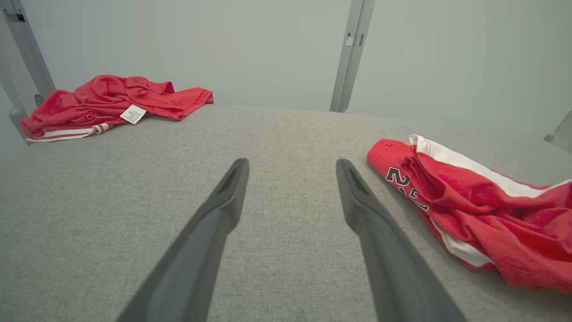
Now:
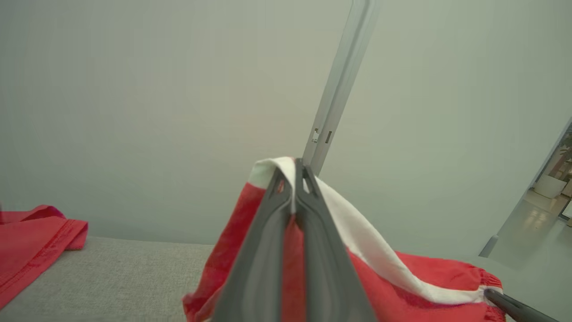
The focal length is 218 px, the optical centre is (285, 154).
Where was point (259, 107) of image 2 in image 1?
[300, 20]
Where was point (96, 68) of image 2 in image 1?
[188, 11]
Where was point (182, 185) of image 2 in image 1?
[253, 93]
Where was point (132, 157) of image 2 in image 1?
[218, 74]
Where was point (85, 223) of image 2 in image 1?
[211, 92]
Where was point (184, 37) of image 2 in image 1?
out of view
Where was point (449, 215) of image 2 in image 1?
[493, 110]
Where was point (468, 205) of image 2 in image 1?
[516, 99]
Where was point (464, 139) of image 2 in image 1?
[506, 26]
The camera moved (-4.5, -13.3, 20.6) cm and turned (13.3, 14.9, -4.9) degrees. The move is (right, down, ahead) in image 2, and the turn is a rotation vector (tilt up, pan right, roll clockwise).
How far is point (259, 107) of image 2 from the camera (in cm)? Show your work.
Same point in image 1: (300, 20)
Lens distortion: small
With the camera's turn undone = (300, 20) rotated by (-13.3, -14.9, 4.9) degrees = (252, 80)
Shift in y = 80 − 107 = -27 px
Pixels from centre = 80 − 154 = -74 px
Depth = (focal length × move down − pixels from centre × move ahead) / shift = (218 × (-13.3) − (-74) × 20.6) / (-27) = (-2899.4 − (-1524.4)) / (-27) = -1375 / (-27) = 50.9 cm
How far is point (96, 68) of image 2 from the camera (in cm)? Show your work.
Same point in image 1: (188, 11)
Lens distortion: too large to triangulate
Estimated depth ≈ 41.0 cm
